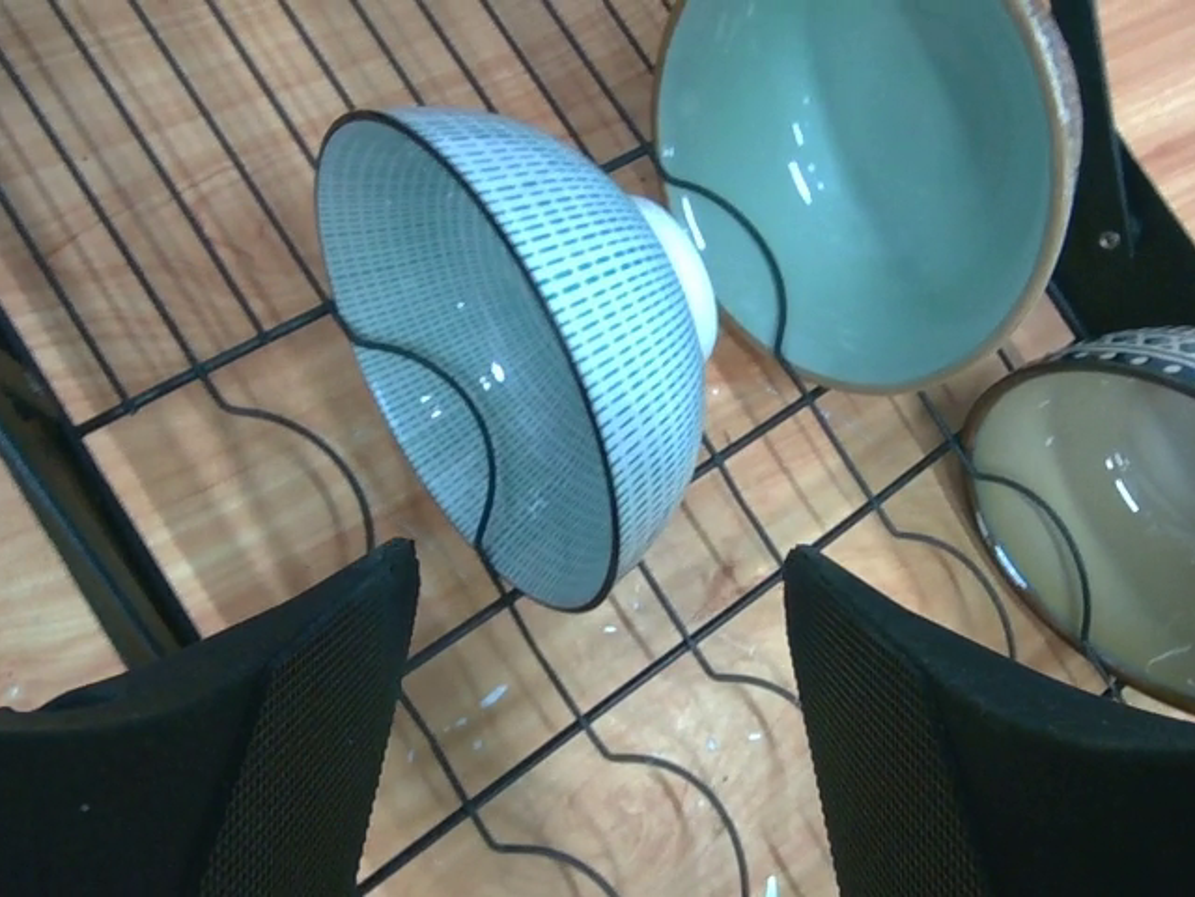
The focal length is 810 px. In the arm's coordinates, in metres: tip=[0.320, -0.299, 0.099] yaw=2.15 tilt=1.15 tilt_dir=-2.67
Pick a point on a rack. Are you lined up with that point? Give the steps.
Rack: pixel (1132, 275)
Where the gripper would land if it went straight down: (567, 573)
Offset right in the picture ≈ 0.172 m
Offset up in the picture ≈ 0.098 m
Picture right, in the arm's axes = (cos(yaw), sin(yaw)) = (cos(2.15), sin(2.15)) = (-0.547, 0.837)
Picture up, in the arm's axes = (-sin(yaw), cos(yaw)) = (-0.837, -0.547)
Move = offset right · picture right + offset up · picture up = 0.172 · (-0.547, 0.837) + 0.098 · (-0.837, -0.547) = (-0.176, 0.090) m
New position = tip + move = (0.320, -0.299) + (-0.176, 0.090) = (0.144, -0.209) m
Distance to move = √((-0.176)² + 0.090²) = 0.198 m
Lined up (within 0.02 m)? 0.198 ≥ 0.02, so no
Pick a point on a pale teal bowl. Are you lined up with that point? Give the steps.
Pale teal bowl: pixel (869, 116)
Where the gripper would land if it went straight down: (567, 573)
Offset right in the picture ≈ 0.078 m
Offset up in the picture ≈ 0.126 m
Picture right, in the arm's axes = (cos(yaw), sin(yaw)) = (cos(2.15), sin(2.15)) = (-0.547, 0.837)
Picture up, in the arm's axes = (-sin(yaw), cos(yaw)) = (-0.837, -0.547)
Move = offset right · picture right + offset up · picture up = 0.078 · (-0.547, 0.837) + 0.126 · (-0.837, -0.547) = (-0.148, -0.004) m
New position = tip + move = (0.320, -0.299) + (-0.148, -0.004) = (0.172, -0.303) m
Distance to move = √((-0.148)² + (-0.004)²) = 0.148 m
Lined up (within 0.02 m)? 0.148 ≥ 0.02, so no
